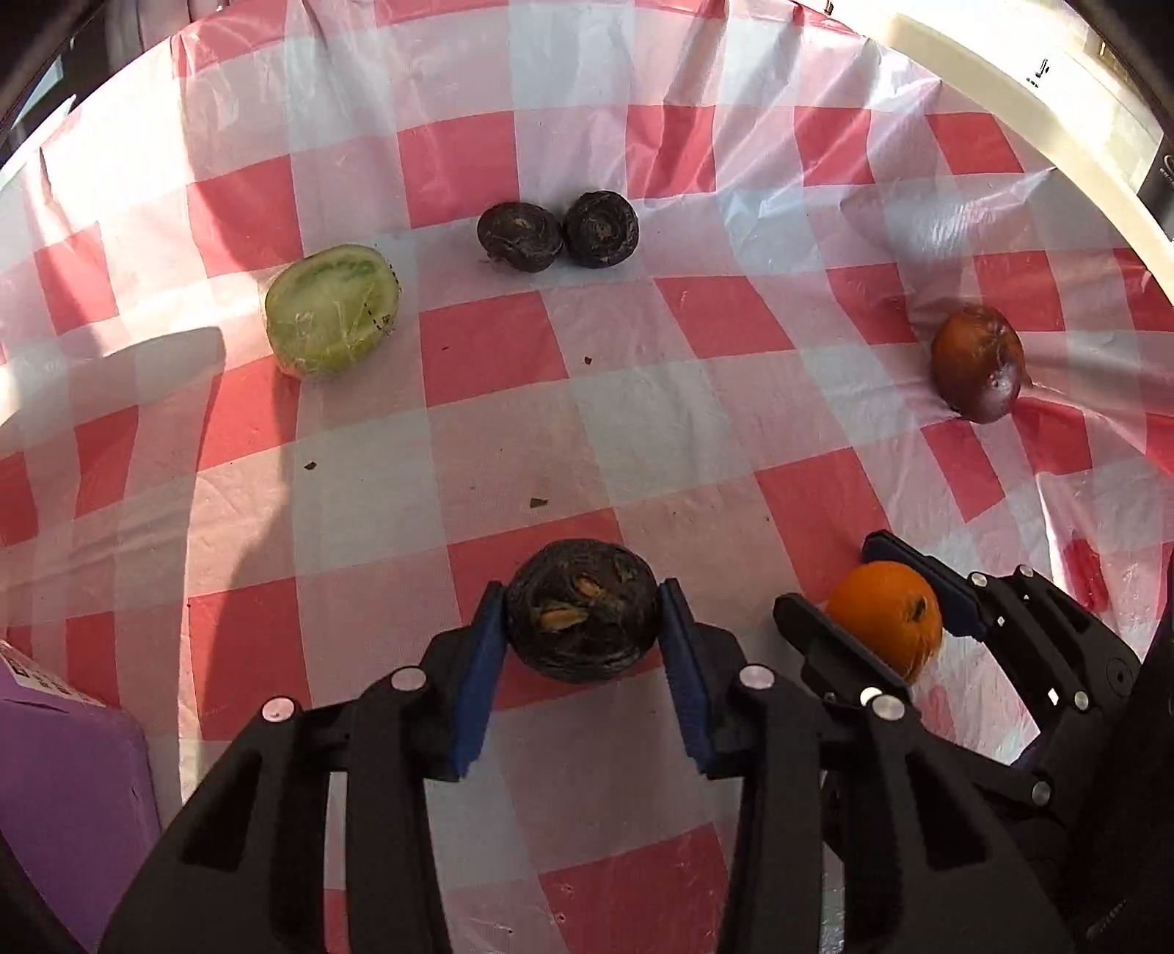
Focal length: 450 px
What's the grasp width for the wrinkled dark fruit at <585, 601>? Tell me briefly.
Measured across, the wrinkled dark fruit at <585, 601> comes to 38mm.
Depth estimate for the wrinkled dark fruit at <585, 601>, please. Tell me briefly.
The wrinkled dark fruit at <585, 601> is at a depth of 104mm.
